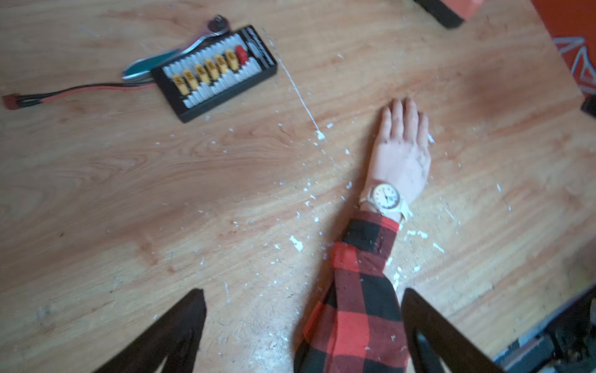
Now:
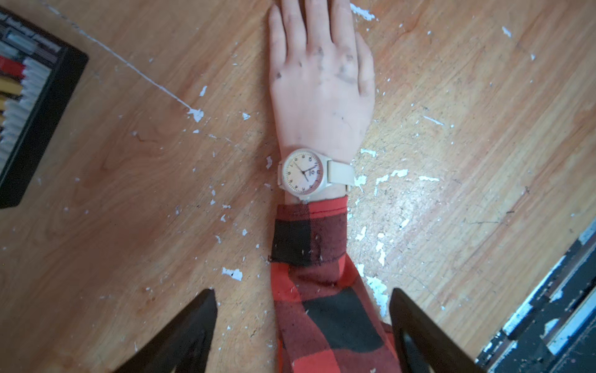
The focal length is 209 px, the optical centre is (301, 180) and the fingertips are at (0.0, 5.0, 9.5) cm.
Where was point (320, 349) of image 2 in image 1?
[359, 311]
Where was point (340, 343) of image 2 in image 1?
[375, 312]
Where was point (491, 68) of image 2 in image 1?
[487, 202]
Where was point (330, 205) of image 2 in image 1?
[393, 224]
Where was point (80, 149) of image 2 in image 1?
[243, 114]
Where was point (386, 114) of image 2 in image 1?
[425, 195]
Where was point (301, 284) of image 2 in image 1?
[362, 261]
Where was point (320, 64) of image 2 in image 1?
[410, 148]
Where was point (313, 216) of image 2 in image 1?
[383, 224]
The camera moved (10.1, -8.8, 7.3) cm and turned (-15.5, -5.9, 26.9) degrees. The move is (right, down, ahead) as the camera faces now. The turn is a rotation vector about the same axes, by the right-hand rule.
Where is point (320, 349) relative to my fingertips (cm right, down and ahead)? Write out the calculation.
Match in image 1: (359, 311)
Lens distortion: small
With the camera's turn undone = (359, 311) rotated by (15.5, 5.9, -26.9) degrees = (413, 207)
Parallax in y = 207 - 349 = -142 px
Pixels from centre = 207 - 180 = 27 px
Depth = (focal length * move down - pixels from centre * move ahead) / parallax = (209 * (-8.8) - 27 * 7.3) / (-142) = (-1839.2 - 197.1) / (-142) = -2036.3 / (-142) = 14.3 cm
Right of the camera ~ 1.3 cm
Down from the camera ~ 10.8 cm
Offset = (right, down, depth) - fingertips = (1.3, 10.8, 14.3) - (0.0, 5.0, 9.5) = (1.3, 5.8, 4.8) cm
Between the fingers? no
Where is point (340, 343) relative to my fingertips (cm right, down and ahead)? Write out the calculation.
Match in image 1: (375, 312)
Lens distortion: small
With the camera's turn undone = (375, 312) rotated by (15.5, 5.9, -26.9) degrees = (428, 201)
Parallax in y = 201 - 343 = -142 px
Pixels from centre = 201 - 180 = 21 px
Depth = (focal length * move down - pixels from centre * move ahead) / parallax = (209 * (-8.8) - 21 * 7.3) / (-142) = (-1839.2 - 153.3) / (-142) = -1992.5 / (-142) = 14.0 cm
Right of the camera ~ 2.6 cm
Down from the camera ~ 10.3 cm
Offset = (right, down, depth) - fingertips = (2.6, 10.3, 14.0) - (0.0, 5.0, 9.5) = (2.6, 5.3, 4.5) cm
Between the fingers? no
